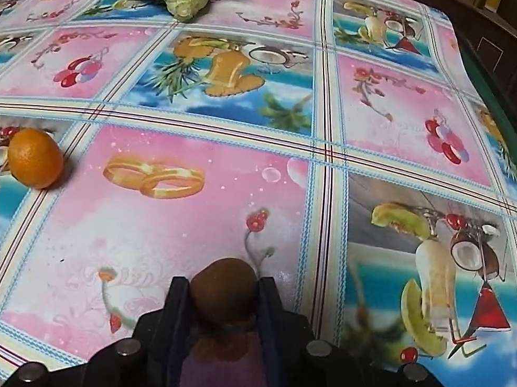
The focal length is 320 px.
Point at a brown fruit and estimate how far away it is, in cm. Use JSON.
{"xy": [225, 290], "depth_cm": 10.8}
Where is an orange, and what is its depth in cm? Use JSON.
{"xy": [35, 161], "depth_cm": 13.6}
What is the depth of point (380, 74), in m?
0.242
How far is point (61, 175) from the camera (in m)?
0.161
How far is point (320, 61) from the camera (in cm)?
24.3
